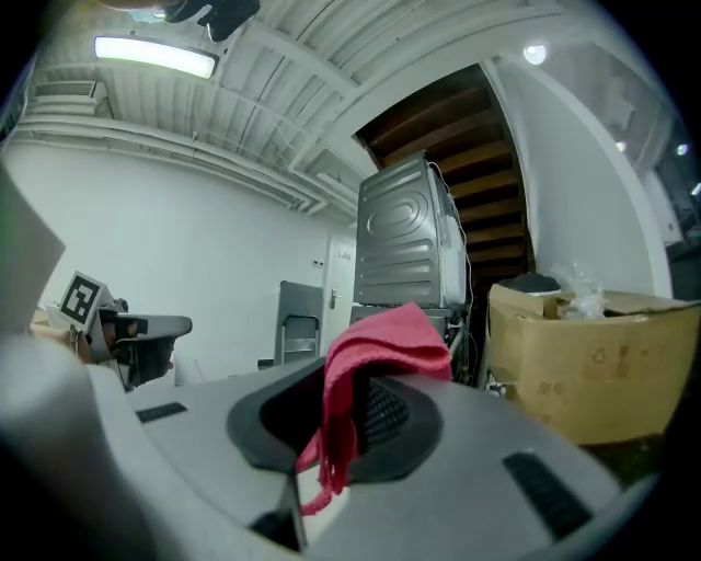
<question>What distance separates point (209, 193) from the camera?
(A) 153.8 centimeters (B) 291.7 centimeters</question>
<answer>(A)</answer>
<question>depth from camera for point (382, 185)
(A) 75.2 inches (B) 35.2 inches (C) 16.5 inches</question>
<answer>(B)</answer>
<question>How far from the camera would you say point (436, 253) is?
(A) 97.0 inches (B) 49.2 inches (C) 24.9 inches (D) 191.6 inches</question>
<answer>(C)</answer>
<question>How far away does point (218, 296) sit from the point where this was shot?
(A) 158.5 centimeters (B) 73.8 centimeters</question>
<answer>(A)</answer>
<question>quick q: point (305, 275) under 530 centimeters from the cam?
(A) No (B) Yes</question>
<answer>(B)</answer>
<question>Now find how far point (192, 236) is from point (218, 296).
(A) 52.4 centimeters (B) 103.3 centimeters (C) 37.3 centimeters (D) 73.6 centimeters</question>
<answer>(D)</answer>
